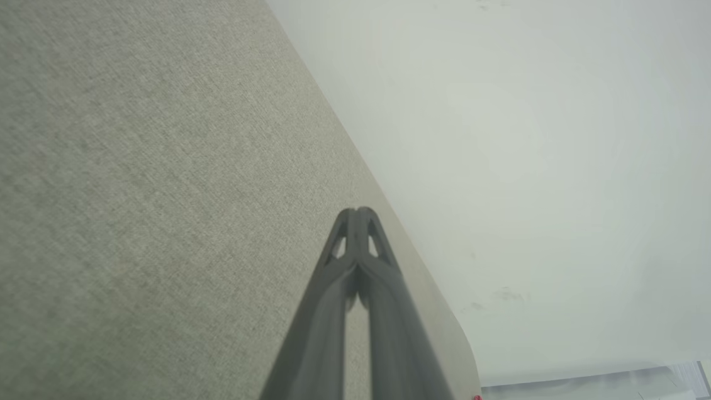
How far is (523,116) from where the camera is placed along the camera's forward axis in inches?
22.51

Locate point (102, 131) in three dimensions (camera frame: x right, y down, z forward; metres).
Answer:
(-0.123, -0.033, 0.149)

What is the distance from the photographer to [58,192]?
128 mm

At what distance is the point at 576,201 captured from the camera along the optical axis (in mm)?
655

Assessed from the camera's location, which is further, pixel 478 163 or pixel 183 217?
pixel 478 163

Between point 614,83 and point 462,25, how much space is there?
298mm

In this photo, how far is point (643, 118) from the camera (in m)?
0.536

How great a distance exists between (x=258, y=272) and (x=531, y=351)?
1121 millimetres

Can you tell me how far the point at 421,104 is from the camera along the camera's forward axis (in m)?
0.587

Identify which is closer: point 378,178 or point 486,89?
point 486,89

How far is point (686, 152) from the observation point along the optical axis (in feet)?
1.816

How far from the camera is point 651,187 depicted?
0.606 meters

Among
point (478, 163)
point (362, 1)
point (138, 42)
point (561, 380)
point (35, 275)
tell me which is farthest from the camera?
point (561, 380)

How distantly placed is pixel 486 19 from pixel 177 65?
0.495 metres

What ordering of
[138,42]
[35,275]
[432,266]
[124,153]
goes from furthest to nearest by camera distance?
1. [432,266]
2. [138,42]
3. [124,153]
4. [35,275]

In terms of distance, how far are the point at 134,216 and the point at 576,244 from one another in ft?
2.844

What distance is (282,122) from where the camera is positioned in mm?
286

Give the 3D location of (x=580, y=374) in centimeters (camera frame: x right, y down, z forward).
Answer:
(79.6, 62.1, 102.8)

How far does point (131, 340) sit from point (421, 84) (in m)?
0.560

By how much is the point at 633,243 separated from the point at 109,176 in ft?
3.162

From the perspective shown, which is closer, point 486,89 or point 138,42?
point 138,42

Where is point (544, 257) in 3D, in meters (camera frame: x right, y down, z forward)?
(0.482, 0.147, 0.756)

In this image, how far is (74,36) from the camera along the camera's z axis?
5.90 inches
